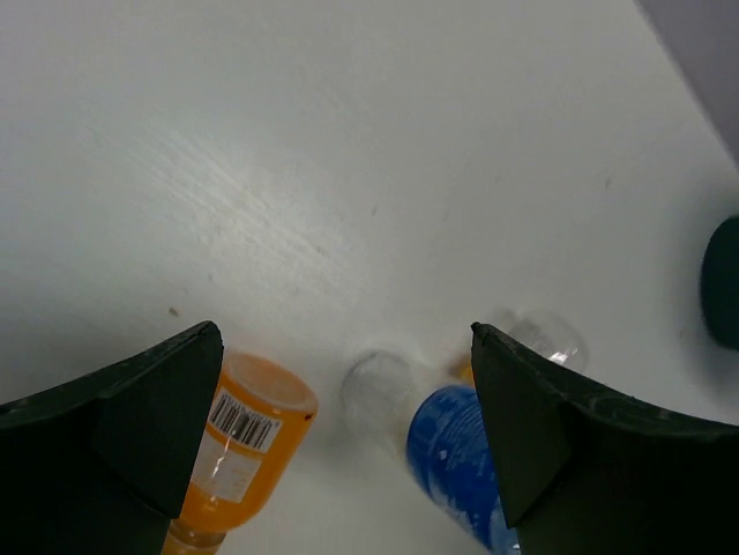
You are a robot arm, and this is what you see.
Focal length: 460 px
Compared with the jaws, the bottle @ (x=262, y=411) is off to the left.
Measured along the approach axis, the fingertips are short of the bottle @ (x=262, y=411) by 11 mm.
